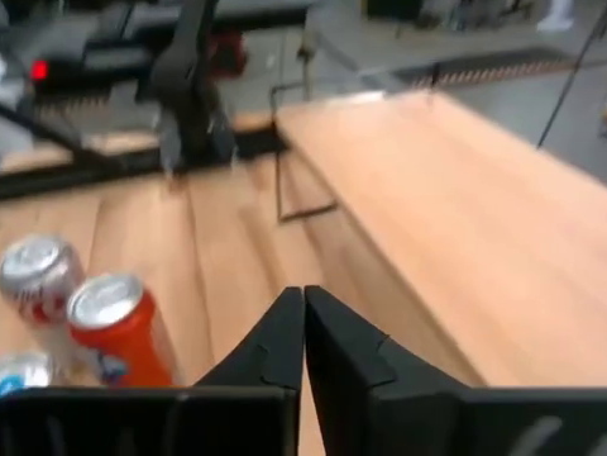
Query: how far ahead along the gripper direction is the silver Diet Coke can at (41, 274)
In inches, please. Number only.
Result: 7.8
Query: My fingers vs the silver Diet Coke can at (41, 274): how far apart, left to right (inches)?
Result: left 7.6
Query: Compute the x-y correction (tool frame, no approach) needed to point the gripper at the silver lid at (103, 302). In inches, please.
Result: left 5.0 / down 3.7
Query: How far off is the silver lid at (103, 302) from whoever took this picture (inches)? Number only.
Result: 11.4
